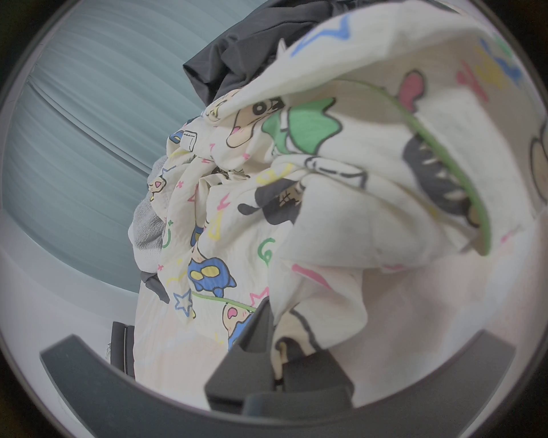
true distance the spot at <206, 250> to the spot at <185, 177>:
7.8 centimeters.
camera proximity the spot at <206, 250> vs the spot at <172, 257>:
The spot at <206, 250>.
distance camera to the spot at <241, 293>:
9.4 centimeters.
